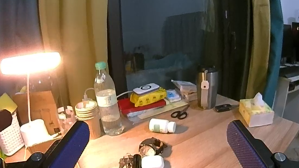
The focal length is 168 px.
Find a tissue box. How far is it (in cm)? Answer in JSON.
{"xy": [256, 112], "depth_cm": 45.0}
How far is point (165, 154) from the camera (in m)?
0.40
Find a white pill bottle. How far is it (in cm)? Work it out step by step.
Position in the image: (162, 125)
Opposite edges: (148, 124), (176, 128)
Apparent span = √((176 − 148)² + (128 − 124)²) = 28 px
Actual span ≈ 8.5 cm
Depth = focal length × actual span / apparent span = 168 × 8.5 / 28 = 51.0 cm
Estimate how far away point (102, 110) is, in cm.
47.7
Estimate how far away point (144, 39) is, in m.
0.84
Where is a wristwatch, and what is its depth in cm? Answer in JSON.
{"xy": [152, 146], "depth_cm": 40.4}
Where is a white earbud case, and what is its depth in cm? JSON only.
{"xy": [152, 164], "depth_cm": 34.8}
